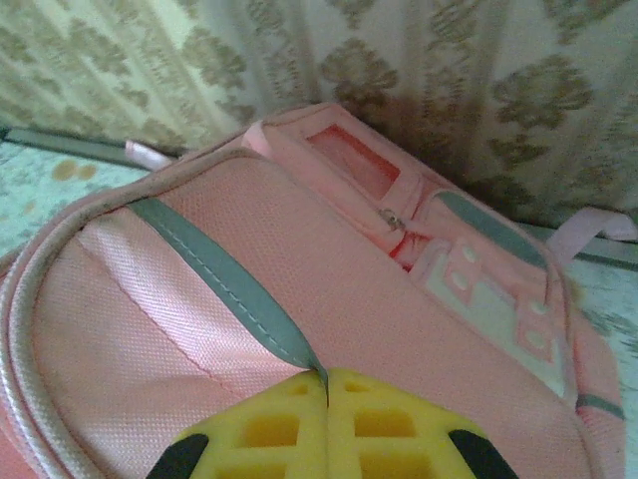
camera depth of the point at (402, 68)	12.0 inches.
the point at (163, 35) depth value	14.0 inches.
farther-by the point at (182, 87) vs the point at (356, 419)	13.6 inches.
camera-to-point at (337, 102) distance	14.2 inches.
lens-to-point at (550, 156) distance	13.3 inches.
